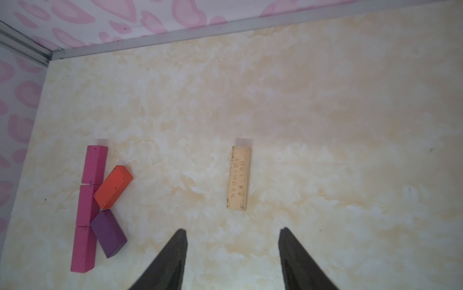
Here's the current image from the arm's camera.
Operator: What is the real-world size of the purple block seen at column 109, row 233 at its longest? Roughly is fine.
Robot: About 6 cm
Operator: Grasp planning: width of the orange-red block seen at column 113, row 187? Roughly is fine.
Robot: About 3 cm
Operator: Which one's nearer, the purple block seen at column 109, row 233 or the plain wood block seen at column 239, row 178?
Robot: The plain wood block
